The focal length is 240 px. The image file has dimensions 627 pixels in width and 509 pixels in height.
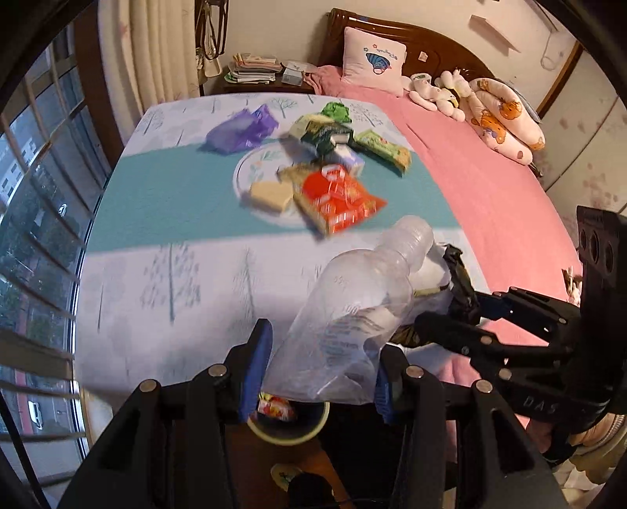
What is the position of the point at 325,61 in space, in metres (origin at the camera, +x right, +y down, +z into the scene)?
(0.072, -1.231, 1.061)

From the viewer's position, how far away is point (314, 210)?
0.33m

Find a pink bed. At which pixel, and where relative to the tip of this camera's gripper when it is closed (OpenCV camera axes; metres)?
(490, 176), offset (0.876, -0.481, 0.770)

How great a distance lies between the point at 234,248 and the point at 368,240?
0.19 m

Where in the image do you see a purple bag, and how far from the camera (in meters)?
[241,129], 0.356 meters

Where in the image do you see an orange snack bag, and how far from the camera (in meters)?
[339,198], 0.338 meters

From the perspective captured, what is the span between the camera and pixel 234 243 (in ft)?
1.01

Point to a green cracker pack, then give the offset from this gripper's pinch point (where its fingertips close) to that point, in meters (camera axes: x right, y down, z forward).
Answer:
(382, 151), offset (0.138, -0.264, 0.298)

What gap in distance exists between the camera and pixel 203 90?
40.20 inches

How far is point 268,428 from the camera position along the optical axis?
65.5cm

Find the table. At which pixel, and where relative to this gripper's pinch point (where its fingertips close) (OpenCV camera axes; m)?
[176, 274], offset (-0.173, -0.025, 0.144)

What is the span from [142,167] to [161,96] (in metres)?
0.48

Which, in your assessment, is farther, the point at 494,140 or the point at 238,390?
the point at 494,140

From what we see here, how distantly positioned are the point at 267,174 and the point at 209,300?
0.739 feet

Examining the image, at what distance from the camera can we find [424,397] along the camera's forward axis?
2.41 inches

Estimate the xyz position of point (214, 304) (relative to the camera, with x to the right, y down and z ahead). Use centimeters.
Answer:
(-11.6, 4.5, 26.9)

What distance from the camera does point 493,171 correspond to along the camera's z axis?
955 mm

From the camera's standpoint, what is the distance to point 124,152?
353 mm

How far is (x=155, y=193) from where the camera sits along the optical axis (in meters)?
0.32

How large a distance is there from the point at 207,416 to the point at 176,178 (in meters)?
0.40

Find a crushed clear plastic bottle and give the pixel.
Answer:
[353,313]

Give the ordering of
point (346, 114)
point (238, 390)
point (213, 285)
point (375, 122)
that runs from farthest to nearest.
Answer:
point (375, 122)
point (346, 114)
point (213, 285)
point (238, 390)
